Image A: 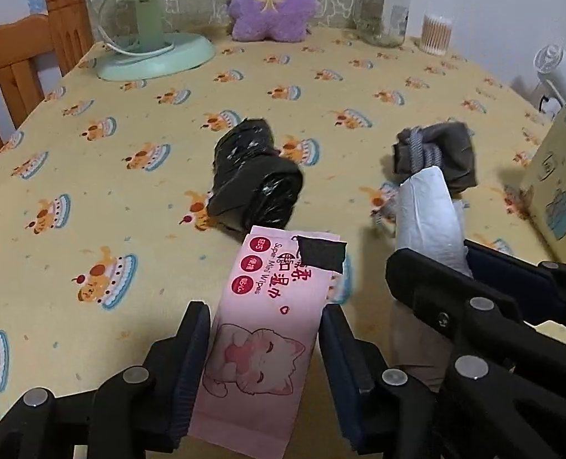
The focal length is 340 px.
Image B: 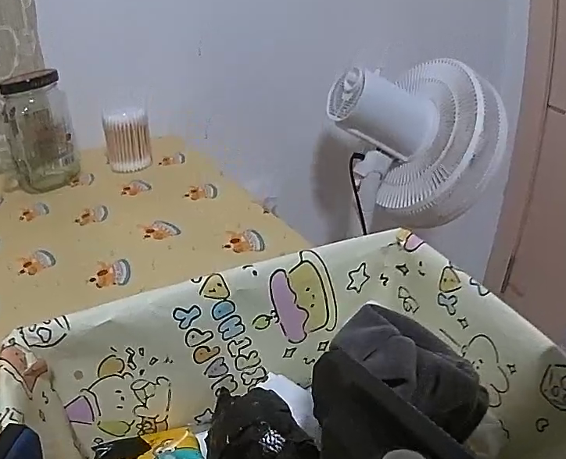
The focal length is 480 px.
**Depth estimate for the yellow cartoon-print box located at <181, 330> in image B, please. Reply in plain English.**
Its depth is about 19.0cm.

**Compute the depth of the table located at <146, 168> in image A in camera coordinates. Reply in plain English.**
The depth is 23.7cm.

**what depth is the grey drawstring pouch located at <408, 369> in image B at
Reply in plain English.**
Roughly 13.4cm from the viewpoint.

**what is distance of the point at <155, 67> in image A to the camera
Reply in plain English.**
Maybe 37.5cm.

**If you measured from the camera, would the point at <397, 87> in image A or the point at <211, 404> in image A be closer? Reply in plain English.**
It looks like the point at <211, 404> in image A is nearer.

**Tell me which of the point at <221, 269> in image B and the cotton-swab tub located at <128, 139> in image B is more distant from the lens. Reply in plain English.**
The more distant is the cotton-swab tub located at <128, 139> in image B.

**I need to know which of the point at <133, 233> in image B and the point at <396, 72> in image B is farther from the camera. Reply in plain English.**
The point at <396, 72> in image B.

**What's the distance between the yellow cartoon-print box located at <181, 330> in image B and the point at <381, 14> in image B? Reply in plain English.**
Straight line: 80.7cm.

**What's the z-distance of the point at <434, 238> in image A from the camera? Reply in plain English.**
About 11.9cm from the camera.

